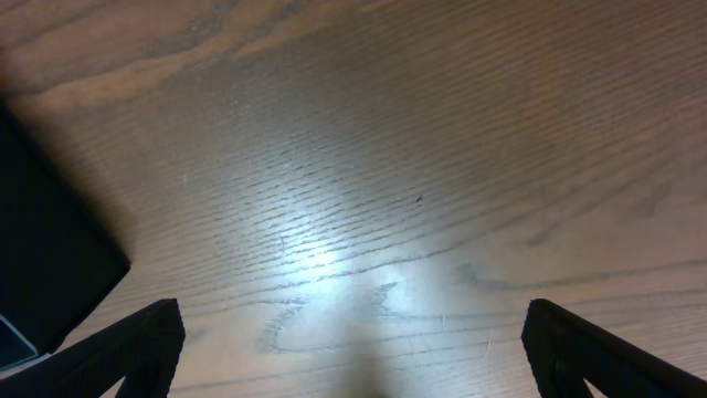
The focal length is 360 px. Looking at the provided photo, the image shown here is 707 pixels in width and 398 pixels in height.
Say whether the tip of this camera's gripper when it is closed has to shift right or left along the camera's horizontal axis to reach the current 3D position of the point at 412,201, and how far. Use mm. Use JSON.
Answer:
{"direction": "right", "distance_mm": 42}

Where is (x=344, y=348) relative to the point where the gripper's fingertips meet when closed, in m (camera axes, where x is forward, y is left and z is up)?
(0.203, 0.005, -0.091)

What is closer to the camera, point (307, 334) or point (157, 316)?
point (157, 316)

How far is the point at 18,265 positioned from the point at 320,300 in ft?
0.610

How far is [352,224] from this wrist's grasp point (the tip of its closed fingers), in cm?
15.6

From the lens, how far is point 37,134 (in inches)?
9.01

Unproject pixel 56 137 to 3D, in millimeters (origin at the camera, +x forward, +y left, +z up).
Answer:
(229, 189, 39)

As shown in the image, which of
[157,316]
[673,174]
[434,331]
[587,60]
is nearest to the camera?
[157,316]

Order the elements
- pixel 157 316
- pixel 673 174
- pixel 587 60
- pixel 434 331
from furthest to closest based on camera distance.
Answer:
pixel 434 331 > pixel 673 174 > pixel 587 60 > pixel 157 316

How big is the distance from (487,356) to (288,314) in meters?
0.169

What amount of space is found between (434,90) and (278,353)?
241mm

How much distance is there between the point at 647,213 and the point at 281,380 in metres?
0.312

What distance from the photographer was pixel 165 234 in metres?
0.257

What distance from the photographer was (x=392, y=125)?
8.71 inches

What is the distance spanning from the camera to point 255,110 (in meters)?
0.219

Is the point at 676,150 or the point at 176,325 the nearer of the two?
the point at 176,325

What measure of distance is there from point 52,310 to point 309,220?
0.160m

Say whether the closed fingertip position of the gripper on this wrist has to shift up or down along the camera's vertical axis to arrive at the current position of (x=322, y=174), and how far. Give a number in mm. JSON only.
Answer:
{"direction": "up", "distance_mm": 50}

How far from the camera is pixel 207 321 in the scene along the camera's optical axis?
28.9cm

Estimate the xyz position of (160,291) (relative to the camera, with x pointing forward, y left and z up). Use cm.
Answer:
(27.8, 14.8, -7.3)

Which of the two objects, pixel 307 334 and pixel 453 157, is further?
pixel 307 334

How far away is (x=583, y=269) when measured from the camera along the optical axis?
26.0 centimetres

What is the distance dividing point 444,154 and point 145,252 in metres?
0.225

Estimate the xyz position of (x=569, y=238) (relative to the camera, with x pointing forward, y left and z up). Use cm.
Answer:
(25.0, -15.4, -2.9)

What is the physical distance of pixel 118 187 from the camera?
0.243 m

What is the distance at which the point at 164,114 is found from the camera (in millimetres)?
222

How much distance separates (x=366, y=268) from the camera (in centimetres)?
26.4
